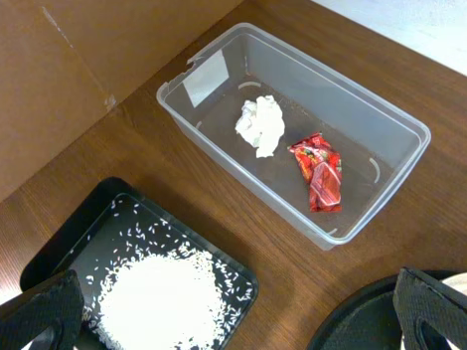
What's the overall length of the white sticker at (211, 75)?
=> 8.0 centimetres
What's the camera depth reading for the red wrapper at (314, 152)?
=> 45.4 centimetres
